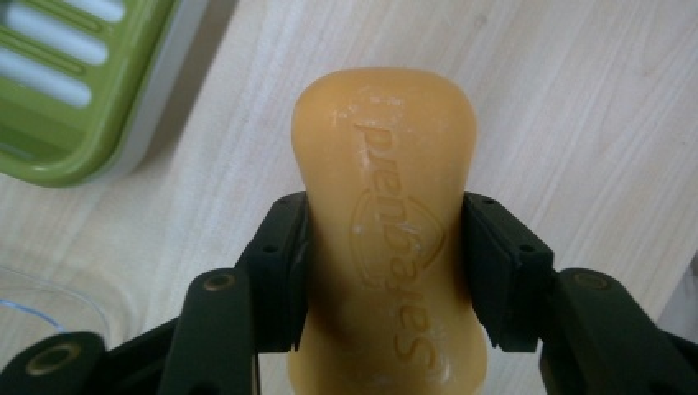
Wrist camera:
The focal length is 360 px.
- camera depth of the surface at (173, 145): 14.9 cm
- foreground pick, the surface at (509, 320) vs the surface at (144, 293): the surface at (509, 320)
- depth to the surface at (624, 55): 16.4 cm
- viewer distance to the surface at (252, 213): 15.5 cm
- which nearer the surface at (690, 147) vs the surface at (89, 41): the surface at (89, 41)
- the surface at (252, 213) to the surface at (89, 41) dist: 9.0 cm
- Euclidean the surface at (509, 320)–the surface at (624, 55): 16.3 cm
